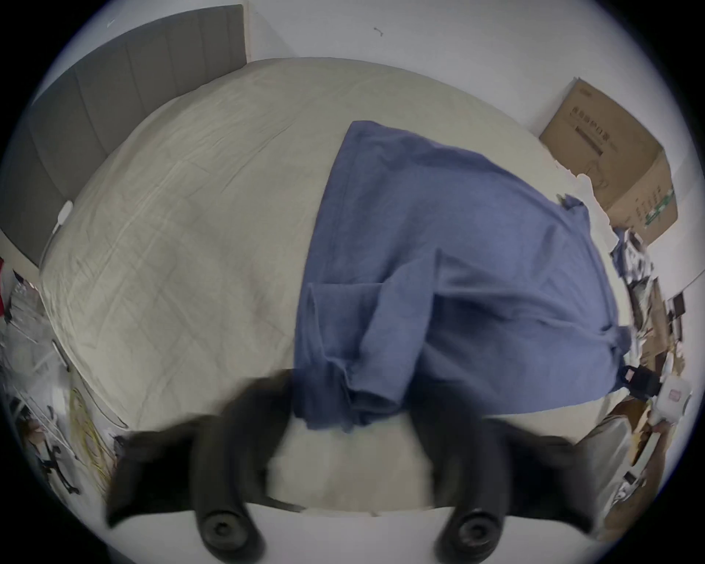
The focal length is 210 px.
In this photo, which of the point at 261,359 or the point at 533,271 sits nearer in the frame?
the point at 261,359

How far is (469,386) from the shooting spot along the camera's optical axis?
142mm

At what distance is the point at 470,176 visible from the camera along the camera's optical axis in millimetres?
233

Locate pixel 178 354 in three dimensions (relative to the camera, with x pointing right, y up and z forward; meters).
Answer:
(-0.120, -0.049, 0.105)

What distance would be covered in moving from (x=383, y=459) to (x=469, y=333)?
0.121m

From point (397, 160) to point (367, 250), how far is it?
14.4 centimetres

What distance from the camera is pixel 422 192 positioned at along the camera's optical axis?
0.707 feet

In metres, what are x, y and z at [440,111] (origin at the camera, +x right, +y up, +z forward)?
(0.190, 0.372, 0.325)

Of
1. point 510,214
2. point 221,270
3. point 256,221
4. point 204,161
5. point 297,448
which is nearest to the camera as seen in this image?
point 297,448

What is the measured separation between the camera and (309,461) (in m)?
0.097

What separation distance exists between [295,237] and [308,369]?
0.316ft

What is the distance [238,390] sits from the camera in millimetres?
107

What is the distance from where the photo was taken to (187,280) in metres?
0.126

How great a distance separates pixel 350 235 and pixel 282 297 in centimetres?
7.7

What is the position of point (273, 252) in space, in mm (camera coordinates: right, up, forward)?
(-59, 22, 146)

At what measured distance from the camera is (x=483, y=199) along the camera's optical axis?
229mm

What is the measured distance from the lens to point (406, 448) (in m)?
0.108

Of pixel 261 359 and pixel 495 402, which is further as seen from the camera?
pixel 495 402

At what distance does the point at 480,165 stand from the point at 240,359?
14.29 inches

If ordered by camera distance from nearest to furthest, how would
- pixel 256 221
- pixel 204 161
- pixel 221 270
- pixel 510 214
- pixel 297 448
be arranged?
pixel 297 448, pixel 221 270, pixel 256 221, pixel 204 161, pixel 510 214

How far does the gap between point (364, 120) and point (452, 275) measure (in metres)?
0.250

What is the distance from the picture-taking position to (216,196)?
16.0 centimetres

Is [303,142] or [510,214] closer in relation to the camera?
[303,142]
